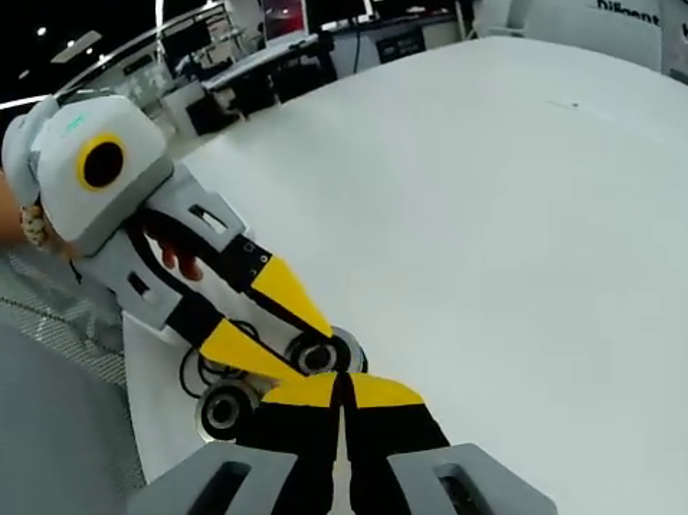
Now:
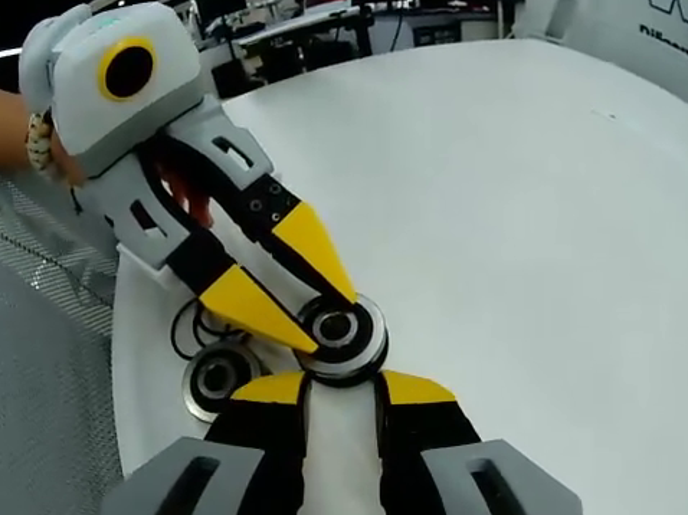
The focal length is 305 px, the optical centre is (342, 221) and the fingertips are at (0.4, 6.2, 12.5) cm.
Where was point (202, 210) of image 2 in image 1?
[190, 267]
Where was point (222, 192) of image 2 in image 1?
[204, 252]
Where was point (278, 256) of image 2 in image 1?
[261, 303]
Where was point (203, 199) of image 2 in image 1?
[190, 257]
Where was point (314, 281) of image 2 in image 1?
[295, 322]
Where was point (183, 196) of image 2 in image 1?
[172, 254]
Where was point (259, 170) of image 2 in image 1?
[233, 232]
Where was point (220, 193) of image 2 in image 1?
[203, 253]
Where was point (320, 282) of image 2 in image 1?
[299, 323]
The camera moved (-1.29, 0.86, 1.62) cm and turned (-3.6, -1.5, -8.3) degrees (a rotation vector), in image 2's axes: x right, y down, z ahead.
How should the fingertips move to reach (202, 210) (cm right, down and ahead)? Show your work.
Same point in image 1: (190, 267)
Lens distortion: too large to triangulate
Depth by eye ~ 16.4 cm
Right of the camera ~ -8.2 cm
Down from the camera ~ -0.6 cm
From the fingertips = (right, down, depth) - fingertips = (-8.2, -0.6, 16.4) - (0.4, 6.2, 12.5) = (-8.6, -6.8, 3.9) cm
Between the fingers? no
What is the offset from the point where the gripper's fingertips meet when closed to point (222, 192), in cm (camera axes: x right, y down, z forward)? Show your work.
Same point in image 1: (204, 252)
Lens distortion: too large to triangulate
Depth by eye ~ 13.8 cm
Right of the camera ~ -5.8 cm
Down from the camera ~ -1.4 cm
From the fingertips = (right, down, depth) - fingertips = (-5.8, -1.4, 13.8) - (0.4, 6.2, 12.5) = (-6.2, -7.6, 1.3) cm
Between the fingers? no
